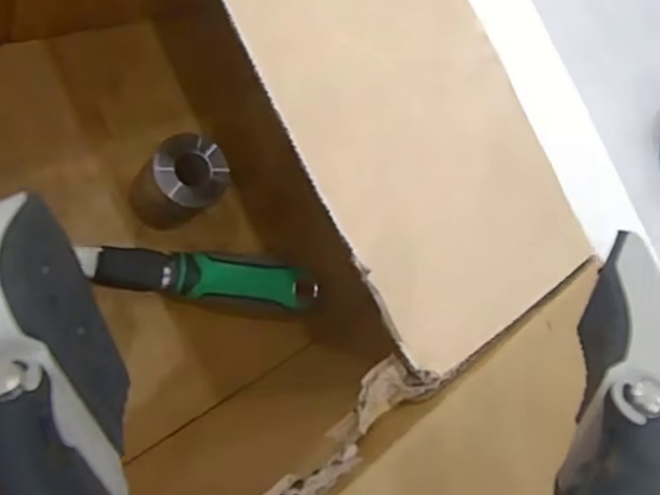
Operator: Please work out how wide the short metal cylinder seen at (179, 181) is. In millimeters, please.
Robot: 38 mm
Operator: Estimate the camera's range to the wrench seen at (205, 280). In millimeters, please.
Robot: 295 mm
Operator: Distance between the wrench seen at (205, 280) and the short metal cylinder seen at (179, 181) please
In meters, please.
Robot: 0.06 m
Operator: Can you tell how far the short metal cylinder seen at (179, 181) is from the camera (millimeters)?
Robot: 274 mm
